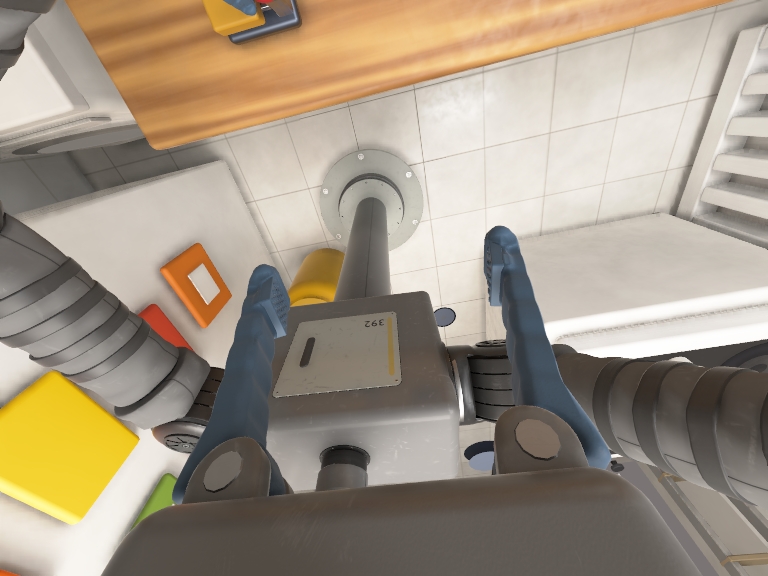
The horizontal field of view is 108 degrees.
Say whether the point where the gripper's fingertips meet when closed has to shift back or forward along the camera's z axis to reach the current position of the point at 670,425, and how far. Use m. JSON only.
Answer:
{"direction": "forward", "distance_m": 0.036}

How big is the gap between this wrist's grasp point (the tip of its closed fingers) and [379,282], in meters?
0.519

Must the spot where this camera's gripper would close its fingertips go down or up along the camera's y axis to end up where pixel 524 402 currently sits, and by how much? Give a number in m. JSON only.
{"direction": "down", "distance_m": 0.045}

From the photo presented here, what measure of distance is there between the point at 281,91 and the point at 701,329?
1.415 meters

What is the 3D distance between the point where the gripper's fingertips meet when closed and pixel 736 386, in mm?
261

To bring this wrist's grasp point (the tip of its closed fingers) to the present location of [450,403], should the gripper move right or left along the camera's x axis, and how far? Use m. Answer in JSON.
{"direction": "right", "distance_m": 0.082}

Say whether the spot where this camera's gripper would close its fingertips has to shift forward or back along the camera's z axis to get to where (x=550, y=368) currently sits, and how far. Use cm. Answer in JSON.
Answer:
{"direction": "back", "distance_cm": 9.4}

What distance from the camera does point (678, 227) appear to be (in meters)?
1.362

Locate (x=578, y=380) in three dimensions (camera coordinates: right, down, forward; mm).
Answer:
(202, 96, 289)

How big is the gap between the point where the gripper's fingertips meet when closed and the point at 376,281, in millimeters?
514

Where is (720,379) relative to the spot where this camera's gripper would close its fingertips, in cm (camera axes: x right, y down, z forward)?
(24.9, 8.0, 2.8)

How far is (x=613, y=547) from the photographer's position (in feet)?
0.132

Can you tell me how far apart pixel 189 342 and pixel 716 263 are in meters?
2.004

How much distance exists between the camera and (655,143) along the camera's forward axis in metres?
1.350

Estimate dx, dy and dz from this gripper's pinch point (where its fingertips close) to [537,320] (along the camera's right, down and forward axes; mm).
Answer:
(56, 24, -77)

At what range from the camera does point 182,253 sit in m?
0.970

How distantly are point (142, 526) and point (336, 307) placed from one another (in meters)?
0.490

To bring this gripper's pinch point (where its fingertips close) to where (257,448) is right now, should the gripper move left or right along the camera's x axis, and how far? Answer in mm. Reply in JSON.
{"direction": "left", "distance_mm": 32}

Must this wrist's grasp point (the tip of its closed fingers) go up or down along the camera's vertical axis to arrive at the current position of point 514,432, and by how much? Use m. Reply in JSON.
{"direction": "down", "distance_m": 0.047}

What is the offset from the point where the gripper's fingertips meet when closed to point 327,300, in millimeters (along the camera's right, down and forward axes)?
(-258, 70, 1106)
